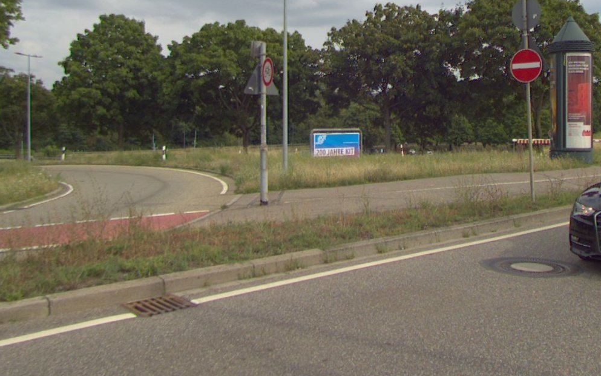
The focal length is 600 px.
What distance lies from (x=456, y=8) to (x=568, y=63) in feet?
89.4

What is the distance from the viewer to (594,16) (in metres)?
41.9

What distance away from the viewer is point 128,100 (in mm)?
53235

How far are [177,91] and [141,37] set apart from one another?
8237mm

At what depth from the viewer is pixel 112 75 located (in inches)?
2042

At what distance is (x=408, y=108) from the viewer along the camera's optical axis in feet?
169

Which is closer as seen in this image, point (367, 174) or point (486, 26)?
point (367, 174)

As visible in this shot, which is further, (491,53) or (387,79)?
(387,79)

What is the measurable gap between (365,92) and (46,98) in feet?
107

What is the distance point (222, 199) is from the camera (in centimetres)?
1475

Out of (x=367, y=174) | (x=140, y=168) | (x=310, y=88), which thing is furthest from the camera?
(x=310, y=88)

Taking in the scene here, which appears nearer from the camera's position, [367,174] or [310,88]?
[367,174]

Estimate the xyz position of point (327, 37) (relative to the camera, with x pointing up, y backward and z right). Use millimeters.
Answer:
(11516, -46807, 2130)

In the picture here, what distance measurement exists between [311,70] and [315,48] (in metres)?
1.81

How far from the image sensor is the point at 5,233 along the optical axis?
10.8 meters

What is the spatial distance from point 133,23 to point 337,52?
63.5 ft

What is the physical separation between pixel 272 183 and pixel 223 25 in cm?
3721

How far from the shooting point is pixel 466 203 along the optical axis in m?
10.5

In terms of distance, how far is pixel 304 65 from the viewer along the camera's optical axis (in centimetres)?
5172

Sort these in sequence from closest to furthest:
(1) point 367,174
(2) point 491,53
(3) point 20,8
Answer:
1. (1) point 367,174
2. (3) point 20,8
3. (2) point 491,53

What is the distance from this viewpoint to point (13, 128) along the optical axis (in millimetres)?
61131

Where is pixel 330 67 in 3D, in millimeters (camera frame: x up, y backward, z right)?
(8956, -45700, 2351)

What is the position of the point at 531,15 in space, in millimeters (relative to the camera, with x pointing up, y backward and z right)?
(11555, -40465, 16184)
